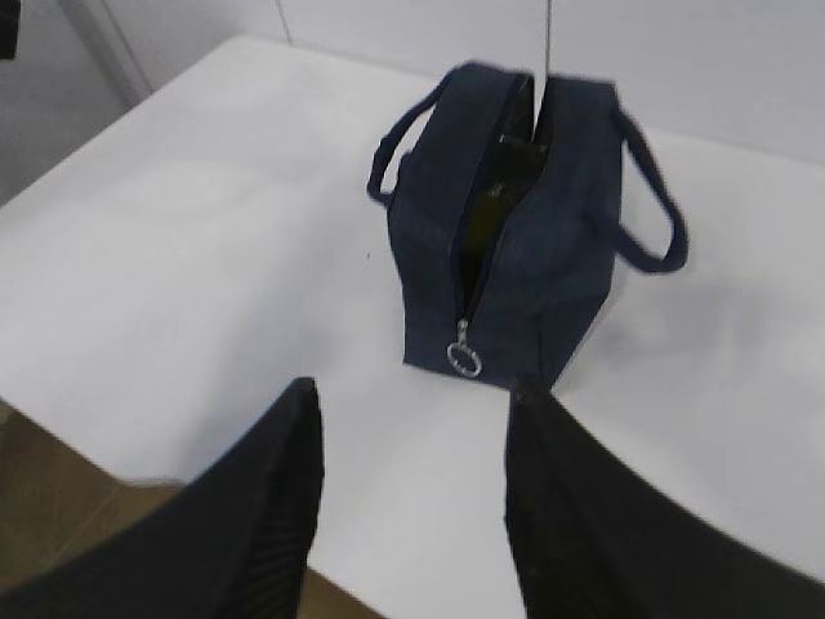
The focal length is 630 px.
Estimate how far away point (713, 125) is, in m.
0.672
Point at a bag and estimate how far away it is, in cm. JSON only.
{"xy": [508, 235], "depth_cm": 40.0}
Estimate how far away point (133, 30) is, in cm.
112.5
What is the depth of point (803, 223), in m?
0.605
